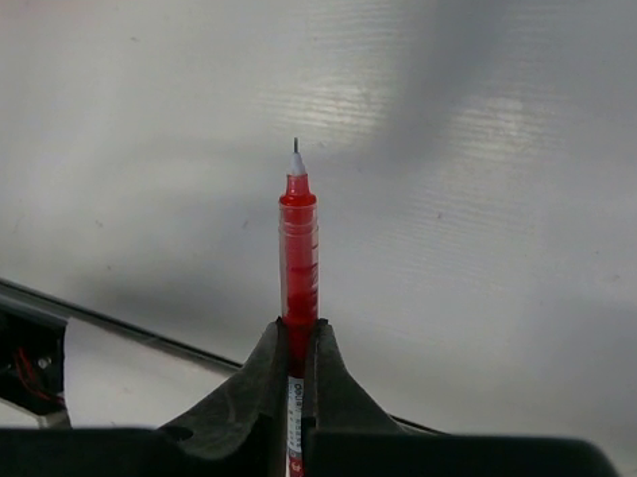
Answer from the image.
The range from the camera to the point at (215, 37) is 38.9 centimetres.
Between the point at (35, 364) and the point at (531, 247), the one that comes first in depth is the point at (531, 247).
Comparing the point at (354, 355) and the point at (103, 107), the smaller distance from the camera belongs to the point at (354, 355).
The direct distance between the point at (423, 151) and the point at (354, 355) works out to 14.3 centimetres.
